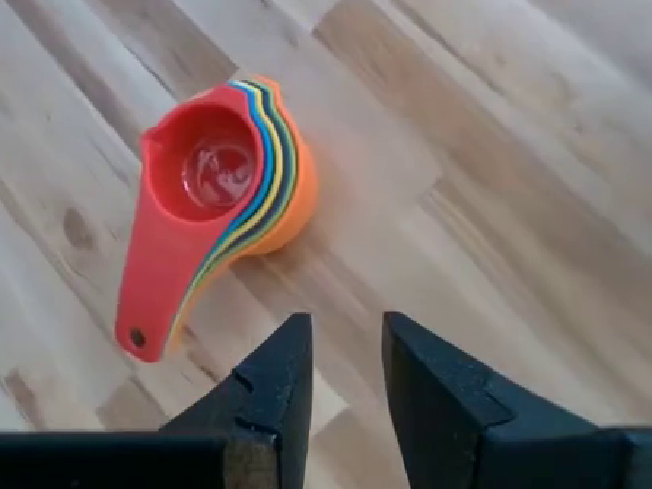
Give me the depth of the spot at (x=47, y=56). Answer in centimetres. 33.3 cm.
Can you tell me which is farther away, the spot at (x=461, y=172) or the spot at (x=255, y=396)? The spot at (x=461, y=172).
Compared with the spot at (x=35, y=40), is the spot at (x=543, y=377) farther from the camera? No.
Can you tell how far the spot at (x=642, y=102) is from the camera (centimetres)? 24.2 cm.
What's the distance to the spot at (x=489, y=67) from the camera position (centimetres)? 26.1 cm.
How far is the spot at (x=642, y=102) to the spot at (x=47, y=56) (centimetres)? 37.7 cm.
